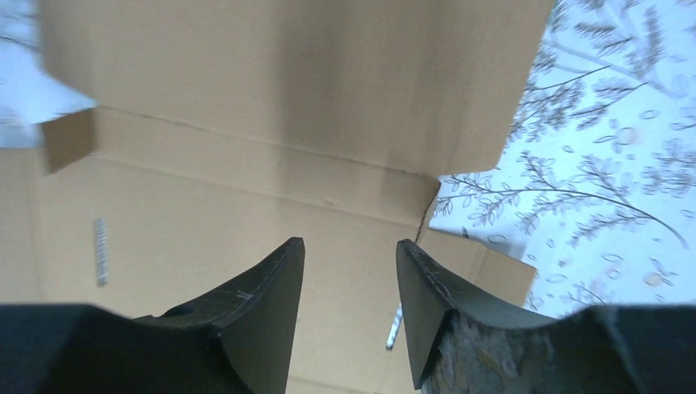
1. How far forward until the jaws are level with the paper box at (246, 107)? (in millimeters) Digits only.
77
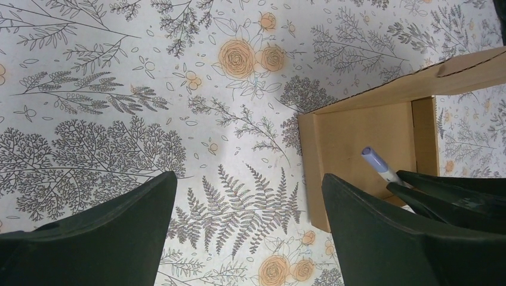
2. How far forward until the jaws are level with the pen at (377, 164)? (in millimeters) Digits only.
67
